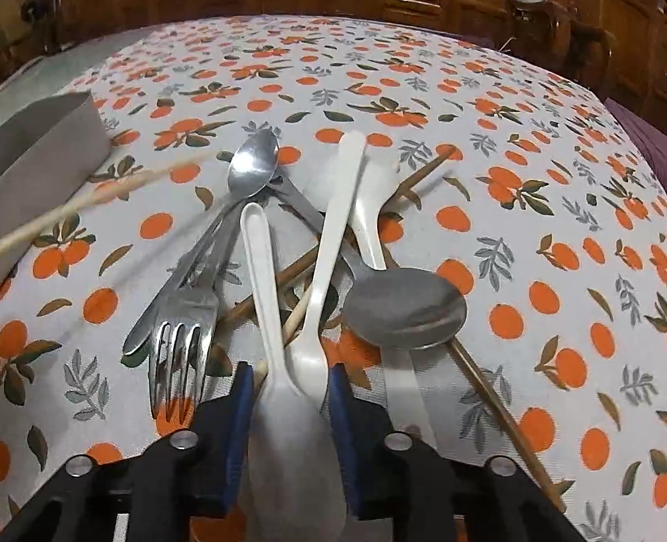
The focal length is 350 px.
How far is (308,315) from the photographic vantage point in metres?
0.140

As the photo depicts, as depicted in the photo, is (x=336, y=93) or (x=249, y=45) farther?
(x=249, y=45)

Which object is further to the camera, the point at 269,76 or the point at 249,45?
the point at 249,45

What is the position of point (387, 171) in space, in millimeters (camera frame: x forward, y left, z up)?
(179, -29, 53)

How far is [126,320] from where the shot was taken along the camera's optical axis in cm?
14.3

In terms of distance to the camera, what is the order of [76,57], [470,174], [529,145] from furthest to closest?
1. [76,57]
2. [529,145]
3. [470,174]

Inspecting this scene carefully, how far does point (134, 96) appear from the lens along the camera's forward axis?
302 millimetres

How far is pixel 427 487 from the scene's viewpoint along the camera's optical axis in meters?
0.062

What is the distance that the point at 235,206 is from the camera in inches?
7.39

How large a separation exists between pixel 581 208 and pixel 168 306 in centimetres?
28.1

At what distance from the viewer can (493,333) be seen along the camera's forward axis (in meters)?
0.150

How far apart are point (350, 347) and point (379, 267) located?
36mm

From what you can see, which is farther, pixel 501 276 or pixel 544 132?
pixel 544 132

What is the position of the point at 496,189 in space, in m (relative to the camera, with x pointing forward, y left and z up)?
(0.216, -0.112, 0.056)

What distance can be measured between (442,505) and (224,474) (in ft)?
0.158

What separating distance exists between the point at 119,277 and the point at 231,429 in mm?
121

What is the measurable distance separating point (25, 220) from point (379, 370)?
0.765ft

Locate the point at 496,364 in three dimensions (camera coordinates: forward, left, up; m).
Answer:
(0.140, -0.074, -0.040)

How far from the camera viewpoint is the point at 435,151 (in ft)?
0.777

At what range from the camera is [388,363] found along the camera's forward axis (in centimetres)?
13.7

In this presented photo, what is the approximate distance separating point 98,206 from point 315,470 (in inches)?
8.14

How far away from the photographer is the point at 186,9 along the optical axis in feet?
3.414

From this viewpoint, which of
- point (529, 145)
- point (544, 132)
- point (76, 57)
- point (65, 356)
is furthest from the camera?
point (76, 57)
